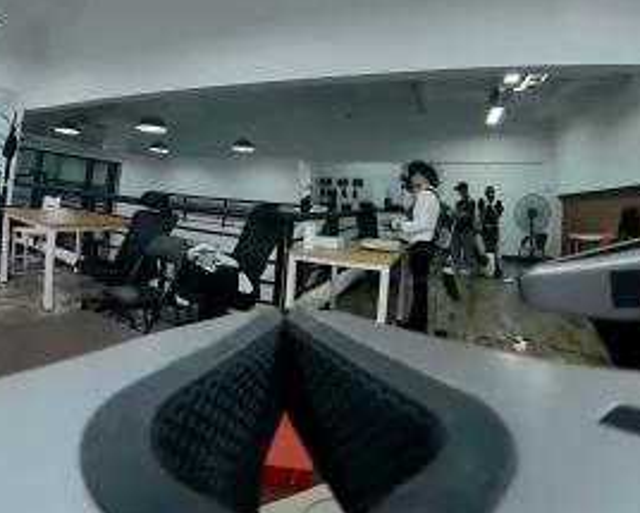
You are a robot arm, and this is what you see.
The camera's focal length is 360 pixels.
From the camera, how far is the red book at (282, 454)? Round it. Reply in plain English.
The red book at (282, 454) appears at a camera distance of 0.5 m.
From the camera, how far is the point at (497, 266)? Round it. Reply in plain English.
The point at (497, 266) appears at a camera distance of 5.1 m.
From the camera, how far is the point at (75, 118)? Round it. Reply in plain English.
The point at (75, 118) appears at a camera distance of 4.4 m.
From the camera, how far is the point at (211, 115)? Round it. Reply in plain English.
The point at (211, 115) appears at a camera distance of 4.7 m.
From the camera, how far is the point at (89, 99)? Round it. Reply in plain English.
The point at (89, 99) appears at a camera distance of 3.4 m.
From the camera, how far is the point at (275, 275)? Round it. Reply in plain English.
The point at (275, 275) appears at a camera distance of 2.9 m.
